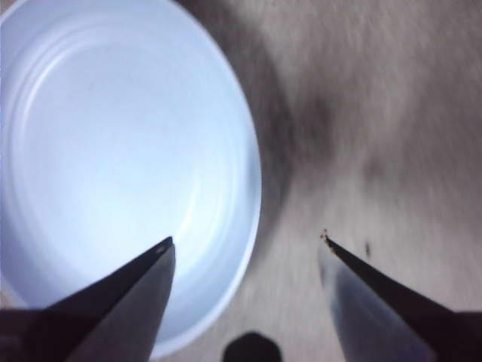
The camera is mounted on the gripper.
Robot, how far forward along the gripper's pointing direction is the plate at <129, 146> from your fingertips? I'd say 80 mm.
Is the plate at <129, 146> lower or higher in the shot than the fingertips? In the shot, the plate at <129, 146> appears higher than the fingertips.
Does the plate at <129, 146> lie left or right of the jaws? The answer is left.
